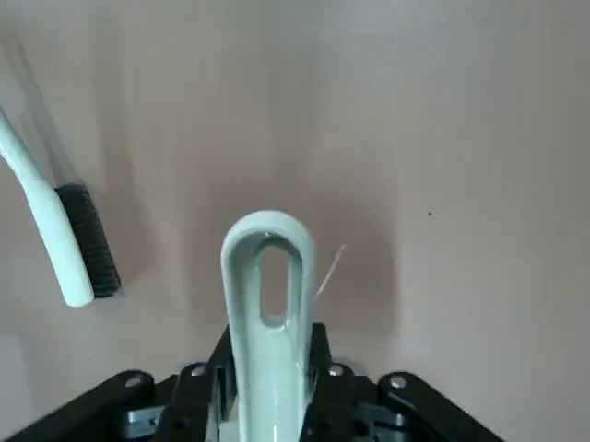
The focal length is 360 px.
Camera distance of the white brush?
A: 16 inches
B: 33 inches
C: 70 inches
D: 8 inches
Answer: A
